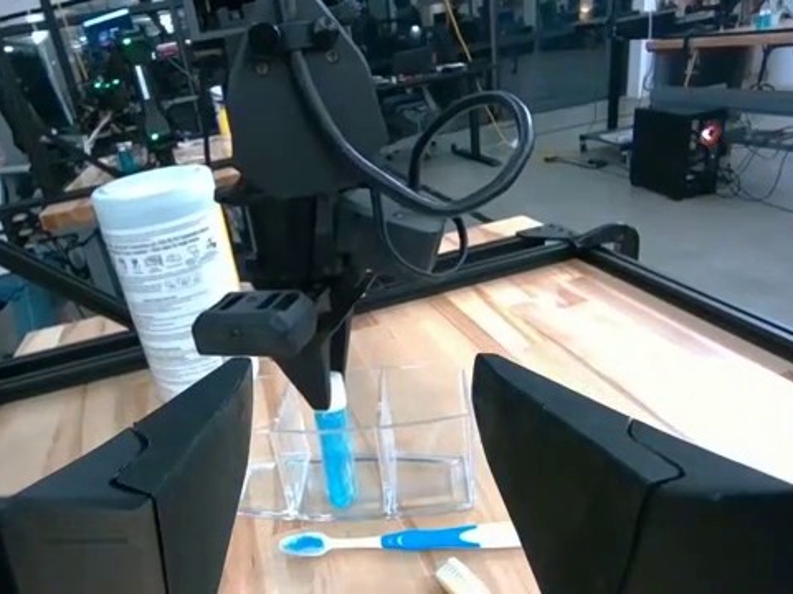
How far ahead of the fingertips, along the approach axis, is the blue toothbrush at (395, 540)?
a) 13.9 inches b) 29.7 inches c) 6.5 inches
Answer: c
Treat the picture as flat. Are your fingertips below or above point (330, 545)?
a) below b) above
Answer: b
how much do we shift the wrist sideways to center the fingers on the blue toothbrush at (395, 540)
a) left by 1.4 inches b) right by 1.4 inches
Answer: b
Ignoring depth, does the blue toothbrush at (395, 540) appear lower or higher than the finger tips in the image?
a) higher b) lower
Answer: b
